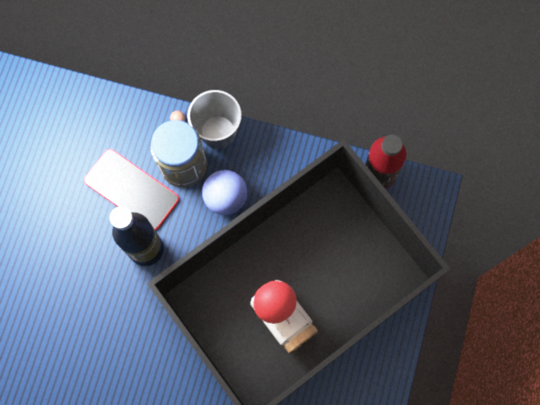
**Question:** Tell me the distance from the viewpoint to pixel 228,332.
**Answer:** about 1.35 m

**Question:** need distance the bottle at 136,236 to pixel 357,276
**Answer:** about 0.38 m

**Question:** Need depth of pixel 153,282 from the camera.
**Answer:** about 1.26 m

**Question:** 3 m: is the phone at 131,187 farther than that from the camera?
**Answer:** no

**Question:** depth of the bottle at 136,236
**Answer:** about 1.22 m

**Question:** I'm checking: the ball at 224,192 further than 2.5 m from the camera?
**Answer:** no

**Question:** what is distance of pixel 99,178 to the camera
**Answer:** about 1.41 m

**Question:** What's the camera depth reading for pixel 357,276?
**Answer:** about 1.37 m

